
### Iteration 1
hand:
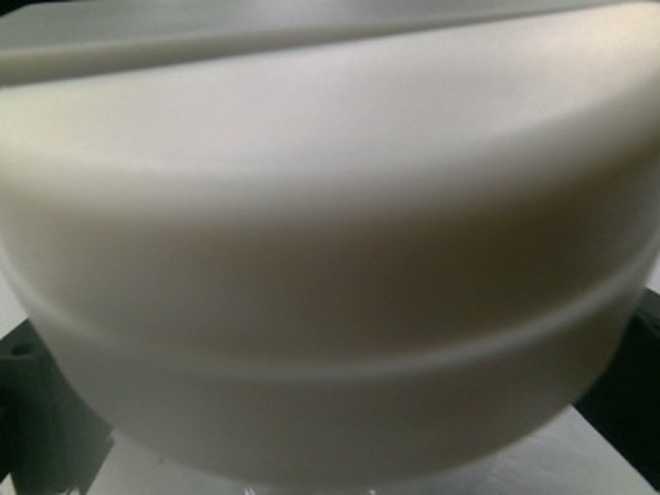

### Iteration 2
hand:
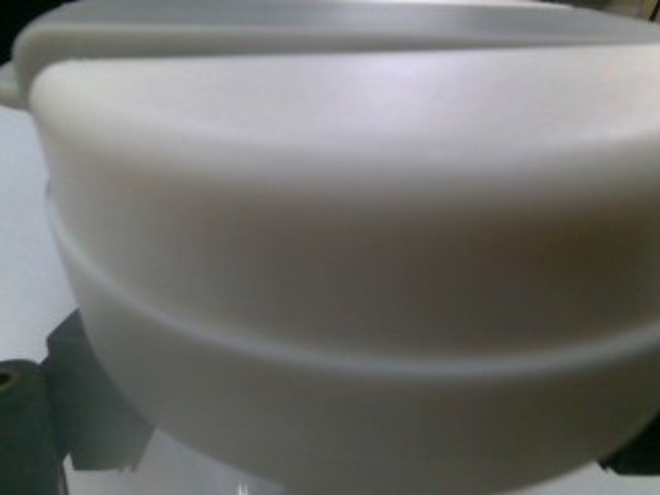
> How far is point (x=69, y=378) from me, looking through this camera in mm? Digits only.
69
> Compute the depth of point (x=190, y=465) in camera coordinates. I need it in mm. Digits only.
133
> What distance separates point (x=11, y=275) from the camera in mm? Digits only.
196
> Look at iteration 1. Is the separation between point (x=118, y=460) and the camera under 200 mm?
Yes
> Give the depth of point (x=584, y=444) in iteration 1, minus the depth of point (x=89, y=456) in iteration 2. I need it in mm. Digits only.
62
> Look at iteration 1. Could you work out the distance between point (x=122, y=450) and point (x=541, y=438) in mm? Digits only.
125
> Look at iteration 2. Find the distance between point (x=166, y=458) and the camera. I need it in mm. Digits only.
131
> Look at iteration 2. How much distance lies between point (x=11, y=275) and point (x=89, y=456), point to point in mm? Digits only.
166
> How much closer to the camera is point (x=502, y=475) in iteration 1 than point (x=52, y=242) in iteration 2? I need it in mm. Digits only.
89
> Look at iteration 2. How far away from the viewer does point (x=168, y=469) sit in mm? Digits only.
132
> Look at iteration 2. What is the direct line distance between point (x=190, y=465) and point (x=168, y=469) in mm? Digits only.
7
